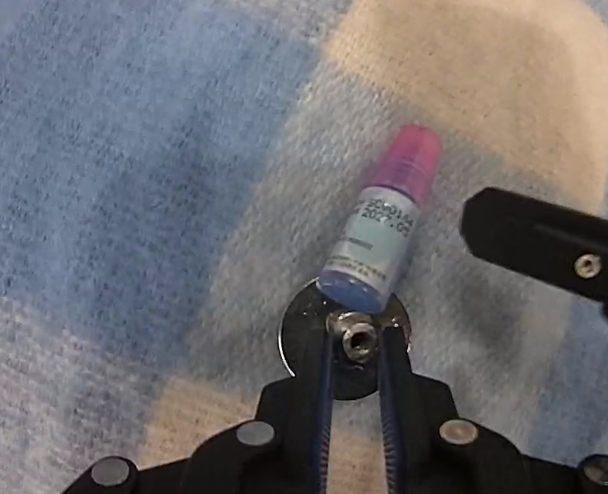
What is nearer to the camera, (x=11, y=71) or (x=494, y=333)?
(x=11, y=71)

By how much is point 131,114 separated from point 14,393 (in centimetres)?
8.5

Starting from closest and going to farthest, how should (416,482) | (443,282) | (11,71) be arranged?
(416,482)
(11,71)
(443,282)

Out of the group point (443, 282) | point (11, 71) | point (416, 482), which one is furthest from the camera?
point (443, 282)

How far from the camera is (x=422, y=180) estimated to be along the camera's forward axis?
13.3cm

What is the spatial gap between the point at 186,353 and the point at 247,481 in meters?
0.06

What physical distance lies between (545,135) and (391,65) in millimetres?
67

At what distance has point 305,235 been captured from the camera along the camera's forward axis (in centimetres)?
13.2

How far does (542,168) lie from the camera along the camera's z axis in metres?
0.16

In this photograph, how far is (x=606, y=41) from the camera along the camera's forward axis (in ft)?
0.57

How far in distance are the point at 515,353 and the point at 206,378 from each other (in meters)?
0.10

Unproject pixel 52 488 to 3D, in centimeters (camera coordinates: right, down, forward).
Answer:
(-7.4, 7.0, 11.0)

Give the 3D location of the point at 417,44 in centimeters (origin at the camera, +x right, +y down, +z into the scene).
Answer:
(3.7, -6.8, 14.5)

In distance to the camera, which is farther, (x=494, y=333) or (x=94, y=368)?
(x=494, y=333)

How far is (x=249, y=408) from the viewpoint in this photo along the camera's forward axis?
12.7 cm

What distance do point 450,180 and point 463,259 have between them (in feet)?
0.09

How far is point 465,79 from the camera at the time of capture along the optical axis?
0.15 meters

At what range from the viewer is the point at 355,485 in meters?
0.13

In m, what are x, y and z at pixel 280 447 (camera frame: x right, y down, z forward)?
(-0.005, 0.036, 0.079)

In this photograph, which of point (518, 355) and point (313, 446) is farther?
point (518, 355)

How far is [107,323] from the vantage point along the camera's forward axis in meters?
0.12

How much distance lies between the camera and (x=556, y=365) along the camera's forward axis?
0.16 meters

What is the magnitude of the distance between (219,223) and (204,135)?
2.4cm
